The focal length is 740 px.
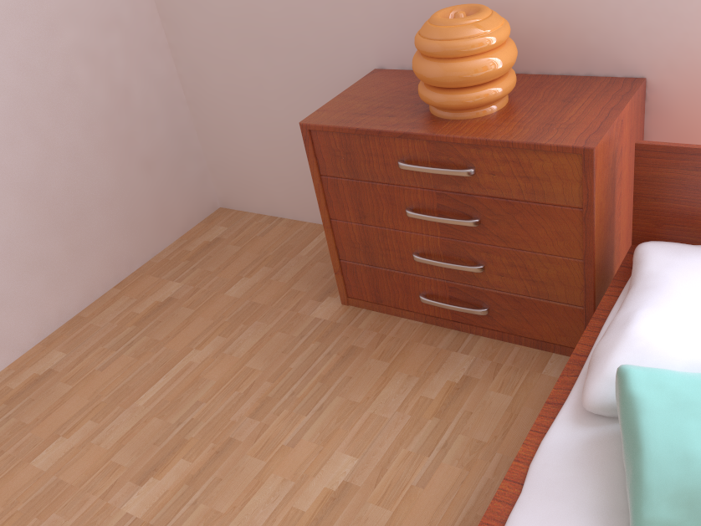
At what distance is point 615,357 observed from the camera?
138 cm

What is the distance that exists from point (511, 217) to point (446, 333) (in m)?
0.47

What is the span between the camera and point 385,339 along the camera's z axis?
2.18 metres

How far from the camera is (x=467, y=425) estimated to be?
6.01 feet

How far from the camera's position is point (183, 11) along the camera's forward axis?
2621 millimetres

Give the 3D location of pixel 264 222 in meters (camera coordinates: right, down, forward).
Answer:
(-0.34, -0.16, 2.93)

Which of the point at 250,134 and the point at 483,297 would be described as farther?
the point at 250,134

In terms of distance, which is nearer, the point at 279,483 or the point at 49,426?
the point at 279,483

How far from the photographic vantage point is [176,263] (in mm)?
2786

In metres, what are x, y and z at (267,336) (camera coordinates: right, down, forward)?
(-0.26, 0.23, 2.30)

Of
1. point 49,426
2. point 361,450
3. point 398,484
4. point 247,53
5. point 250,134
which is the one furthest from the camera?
point 250,134

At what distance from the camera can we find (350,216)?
2135mm

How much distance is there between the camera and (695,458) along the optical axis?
3.64ft

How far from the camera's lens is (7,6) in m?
2.23

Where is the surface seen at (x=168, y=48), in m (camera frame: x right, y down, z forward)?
(-0.67, -0.78, 2.76)

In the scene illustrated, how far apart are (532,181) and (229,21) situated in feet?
4.29

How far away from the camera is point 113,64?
8.44ft

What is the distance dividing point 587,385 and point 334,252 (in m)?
1.03

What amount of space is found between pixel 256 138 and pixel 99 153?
55cm

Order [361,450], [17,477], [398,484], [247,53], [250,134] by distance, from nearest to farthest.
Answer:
[398,484]
[361,450]
[17,477]
[247,53]
[250,134]

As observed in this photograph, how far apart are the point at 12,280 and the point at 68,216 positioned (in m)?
0.28

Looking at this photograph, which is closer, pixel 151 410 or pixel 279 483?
pixel 279 483

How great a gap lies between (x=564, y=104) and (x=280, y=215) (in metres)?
1.38
